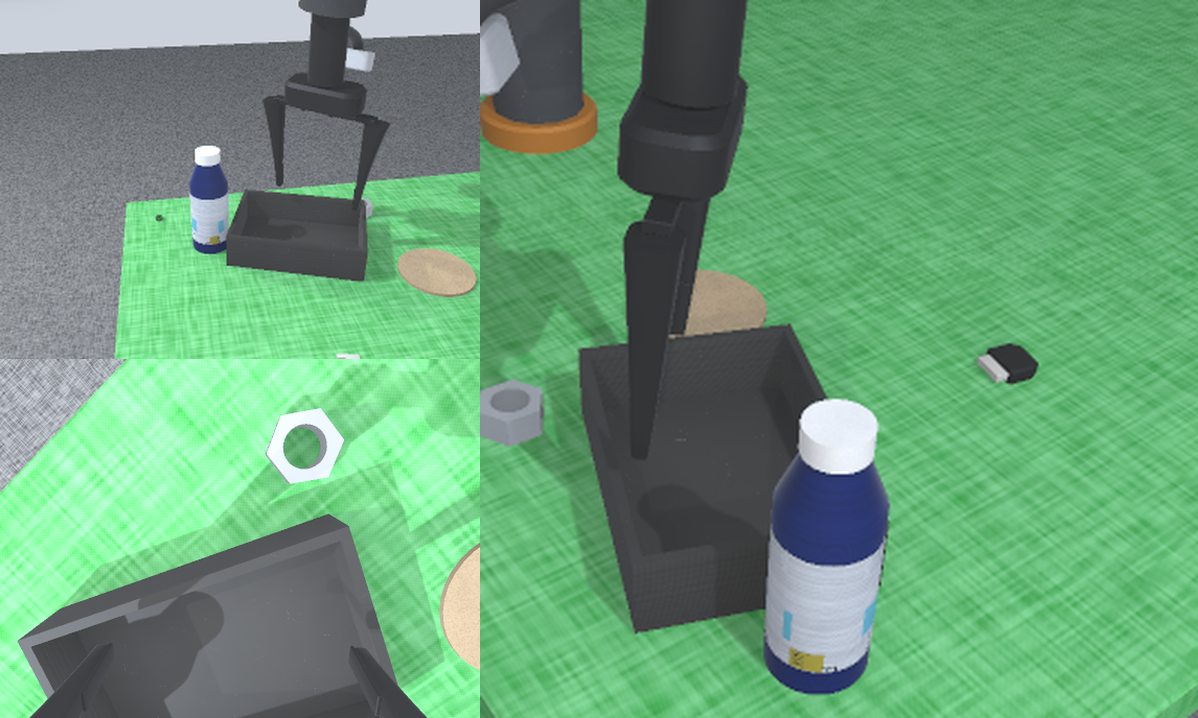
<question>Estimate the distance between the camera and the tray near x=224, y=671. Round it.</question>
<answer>Roughly 22 cm.</answer>
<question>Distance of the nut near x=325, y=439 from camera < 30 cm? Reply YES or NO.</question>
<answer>YES.</answer>
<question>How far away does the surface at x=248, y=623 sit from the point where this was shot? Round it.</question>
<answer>Roughly 22 cm from the viewpoint.</answer>
